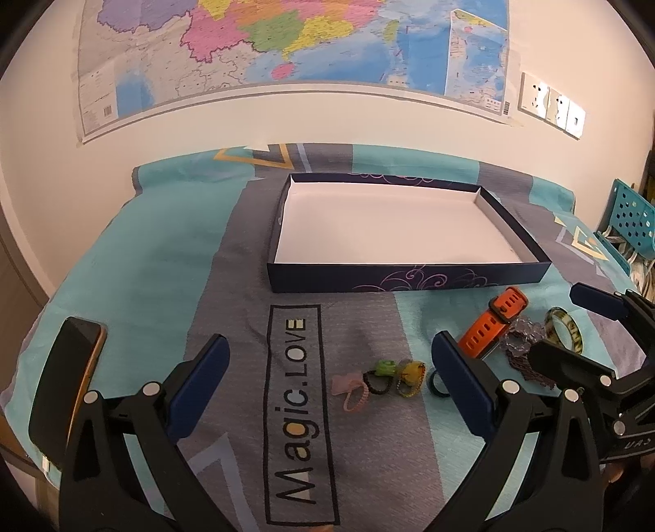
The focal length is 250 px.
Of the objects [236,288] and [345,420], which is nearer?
[345,420]

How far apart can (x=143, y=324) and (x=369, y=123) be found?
1.394 ft

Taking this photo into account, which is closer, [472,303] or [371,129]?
[472,303]

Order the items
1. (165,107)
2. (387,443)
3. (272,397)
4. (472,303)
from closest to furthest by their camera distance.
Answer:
(387,443), (272,397), (472,303), (165,107)

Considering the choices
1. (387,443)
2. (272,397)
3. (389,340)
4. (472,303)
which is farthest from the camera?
(472,303)

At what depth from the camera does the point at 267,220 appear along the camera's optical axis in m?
0.28

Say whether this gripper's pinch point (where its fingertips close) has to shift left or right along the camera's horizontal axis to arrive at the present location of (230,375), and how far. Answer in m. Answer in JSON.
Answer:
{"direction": "left", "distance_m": 0.066}

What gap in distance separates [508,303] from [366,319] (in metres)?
0.11

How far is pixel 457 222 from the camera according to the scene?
0.30 m

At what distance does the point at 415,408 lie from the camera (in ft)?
0.44

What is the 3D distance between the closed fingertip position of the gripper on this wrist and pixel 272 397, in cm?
6.1

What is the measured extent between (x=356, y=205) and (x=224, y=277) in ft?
0.61

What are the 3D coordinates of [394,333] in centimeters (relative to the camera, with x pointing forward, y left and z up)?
(18.0, -4.9, -5.2)

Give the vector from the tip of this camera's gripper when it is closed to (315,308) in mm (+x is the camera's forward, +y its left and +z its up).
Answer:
(65, 11, 0)

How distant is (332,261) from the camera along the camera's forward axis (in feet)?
0.77

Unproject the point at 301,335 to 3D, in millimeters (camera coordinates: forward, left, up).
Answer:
(176, 21, -52)

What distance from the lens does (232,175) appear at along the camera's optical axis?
403 millimetres

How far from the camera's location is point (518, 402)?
0.05 meters

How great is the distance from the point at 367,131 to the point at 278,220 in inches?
10.29

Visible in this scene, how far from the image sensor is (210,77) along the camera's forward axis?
0.992 feet

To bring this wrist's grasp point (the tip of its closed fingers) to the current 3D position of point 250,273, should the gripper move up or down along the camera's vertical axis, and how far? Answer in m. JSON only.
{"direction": "up", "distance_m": 0.026}

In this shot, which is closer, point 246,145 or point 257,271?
point 257,271

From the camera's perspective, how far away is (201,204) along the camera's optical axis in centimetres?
32.4

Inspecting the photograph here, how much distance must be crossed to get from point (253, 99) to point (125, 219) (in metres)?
0.28

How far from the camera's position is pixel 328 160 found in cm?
39.9

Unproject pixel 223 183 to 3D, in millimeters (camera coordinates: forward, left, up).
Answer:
(384, 180, 137)

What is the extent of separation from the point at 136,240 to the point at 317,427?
0.30m
